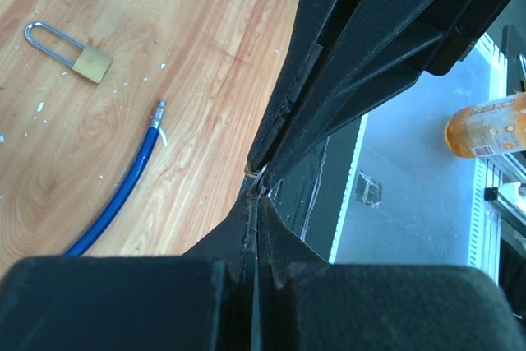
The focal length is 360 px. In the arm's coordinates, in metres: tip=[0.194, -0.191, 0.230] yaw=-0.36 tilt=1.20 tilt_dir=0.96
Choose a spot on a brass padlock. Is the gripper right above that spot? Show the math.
Brass padlock: at (91, 65)
Going straight down, the gripper lands at: (130, 224)
Error right in the image: about -0.055 m
Error up in the image: about 0.141 m
Image right, in the arm's axes = (cos(yaw), sin(yaw)) = (cos(-0.36), sin(-0.36)) = (0.936, -0.352)
Image up, in the arm's axes = (-sin(yaw), cos(yaw)) = (0.352, 0.936)
Move = error right * image right + error up * image up = -0.055 * (0.936, -0.352) + 0.141 * (0.352, 0.936) = (-0.002, 0.151) m
New position = tip + move = (0.194, -0.191) + (-0.002, 0.151) = (0.192, -0.040) m
Distance to move = sqrt((-0.002)^2 + 0.151^2) = 0.151 m
Lined up (within 0.02 m)? 0.151 >= 0.02, so no
